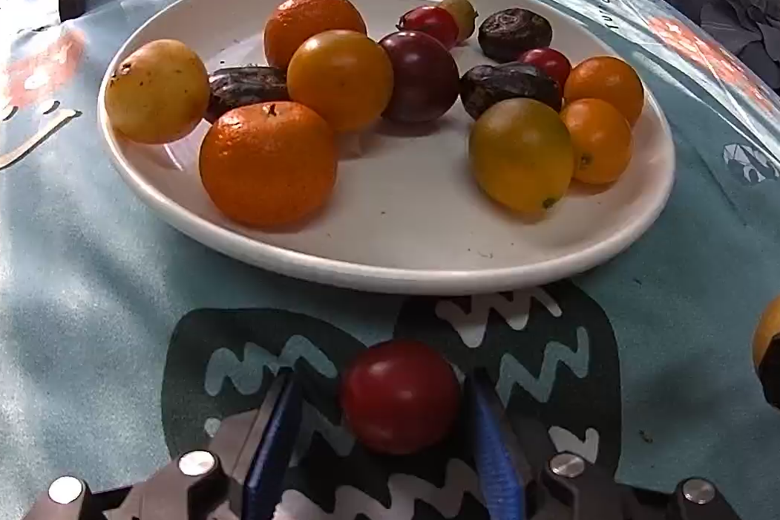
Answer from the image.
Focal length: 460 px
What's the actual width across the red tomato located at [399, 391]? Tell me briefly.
The red tomato located at [399, 391]: about 2.9 cm.

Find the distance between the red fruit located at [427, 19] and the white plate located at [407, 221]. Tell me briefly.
About 12.8 cm apart.

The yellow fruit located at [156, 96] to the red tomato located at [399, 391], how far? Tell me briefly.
It's about 11.8 cm.

